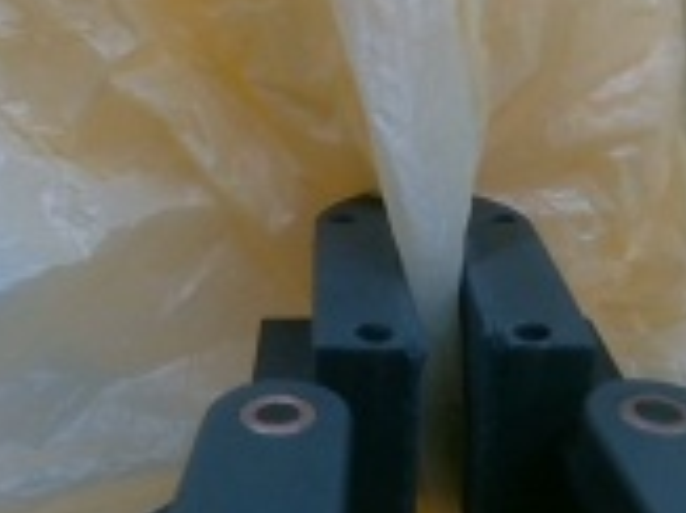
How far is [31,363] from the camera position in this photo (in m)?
0.17

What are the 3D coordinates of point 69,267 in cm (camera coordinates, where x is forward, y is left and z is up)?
(16.7, 5.0, -0.2)

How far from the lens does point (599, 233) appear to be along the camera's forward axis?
0.14 meters

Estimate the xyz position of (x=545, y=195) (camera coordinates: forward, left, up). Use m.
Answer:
(0.131, -0.029, 0.009)

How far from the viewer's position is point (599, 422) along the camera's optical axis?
0.07 m

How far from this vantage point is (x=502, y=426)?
0.08 m

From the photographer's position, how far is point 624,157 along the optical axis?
13.3 centimetres

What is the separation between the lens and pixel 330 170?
0.480ft

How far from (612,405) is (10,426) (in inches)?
4.88

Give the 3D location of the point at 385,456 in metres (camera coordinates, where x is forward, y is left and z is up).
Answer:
(0.082, -0.004, -0.018)

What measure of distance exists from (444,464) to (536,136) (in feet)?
0.17

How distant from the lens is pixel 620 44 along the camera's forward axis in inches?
5.12

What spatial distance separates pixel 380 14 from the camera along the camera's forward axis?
3.84 inches

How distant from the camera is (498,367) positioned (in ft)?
0.26

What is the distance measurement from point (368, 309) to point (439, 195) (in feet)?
0.06
